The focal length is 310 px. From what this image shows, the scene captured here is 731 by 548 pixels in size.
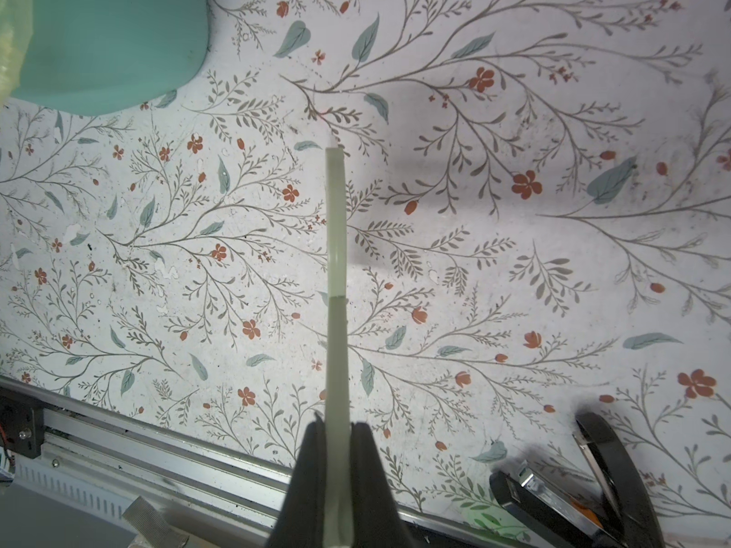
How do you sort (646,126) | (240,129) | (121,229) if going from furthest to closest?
(121,229), (240,129), (646,126)

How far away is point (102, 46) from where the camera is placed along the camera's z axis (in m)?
0.180

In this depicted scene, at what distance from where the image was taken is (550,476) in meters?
0.246

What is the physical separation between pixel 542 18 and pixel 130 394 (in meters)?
0.483

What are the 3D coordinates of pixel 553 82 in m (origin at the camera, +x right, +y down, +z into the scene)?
(0.124, -0.120, 0.214)

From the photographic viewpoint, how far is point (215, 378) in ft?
0.968

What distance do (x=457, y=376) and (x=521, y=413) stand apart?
0.169ft

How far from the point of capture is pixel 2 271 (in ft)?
1.113

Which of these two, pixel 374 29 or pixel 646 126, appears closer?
pixel 646 126

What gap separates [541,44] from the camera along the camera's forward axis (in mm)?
212

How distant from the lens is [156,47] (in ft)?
0.686

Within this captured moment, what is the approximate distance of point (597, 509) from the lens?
0.242 m

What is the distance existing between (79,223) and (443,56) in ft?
1.277

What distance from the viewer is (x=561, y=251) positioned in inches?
8.88

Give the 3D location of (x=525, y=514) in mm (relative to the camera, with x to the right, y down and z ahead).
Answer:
(107, 153, 222)

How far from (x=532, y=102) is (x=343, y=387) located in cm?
22.1

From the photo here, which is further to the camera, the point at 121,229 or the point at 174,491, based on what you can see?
the point at 174,491
